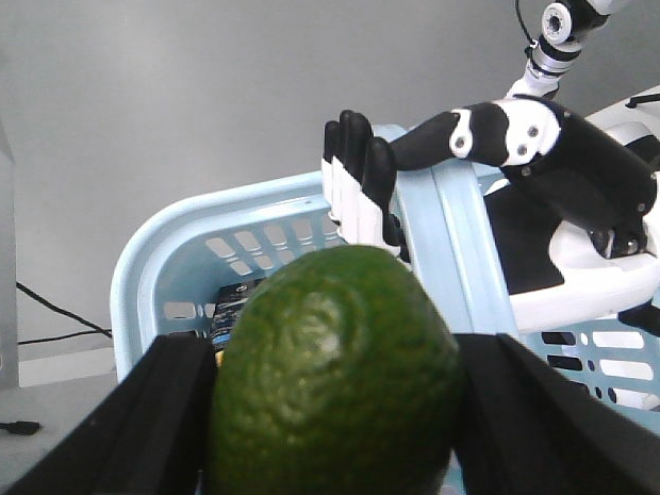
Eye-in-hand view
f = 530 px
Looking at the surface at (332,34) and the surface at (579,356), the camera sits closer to the surface at (579,356).
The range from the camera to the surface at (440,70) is 138.9 centimeters.
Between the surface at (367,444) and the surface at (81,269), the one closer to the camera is the surface at (367,444).
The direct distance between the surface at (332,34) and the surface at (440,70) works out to 31.3 centimeters.
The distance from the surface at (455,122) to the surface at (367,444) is 14.0 centimeters.
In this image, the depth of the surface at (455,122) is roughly 19.7 centimeters.
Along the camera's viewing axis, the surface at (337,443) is 8.7 centimeters out.
